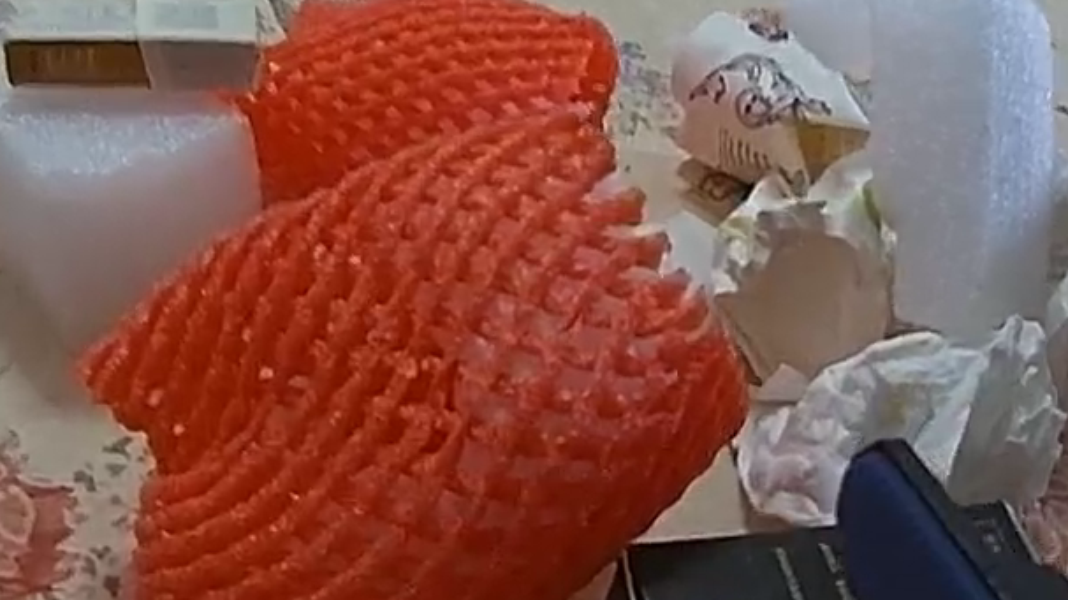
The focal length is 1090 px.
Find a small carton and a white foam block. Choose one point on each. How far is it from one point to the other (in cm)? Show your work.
Small carton: pixel (67, 41), depth ≈ 27.5 cm
White foam block: pixel (947, 50), depth ≈ 24.0 cm
Difference in the image plane ≈ 22.1 cm
Depth difference = 27.5 − 24.0 = 3.5 cm
Straight-line distance = √(difference in the image plane² + depth difference²) = √(22.1² + 3.5²) = 22.4 cm
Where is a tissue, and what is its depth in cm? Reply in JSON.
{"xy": [977, 414], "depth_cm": 19.4}
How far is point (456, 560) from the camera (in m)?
0.164
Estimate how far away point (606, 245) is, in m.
0.190
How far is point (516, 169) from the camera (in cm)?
20.3
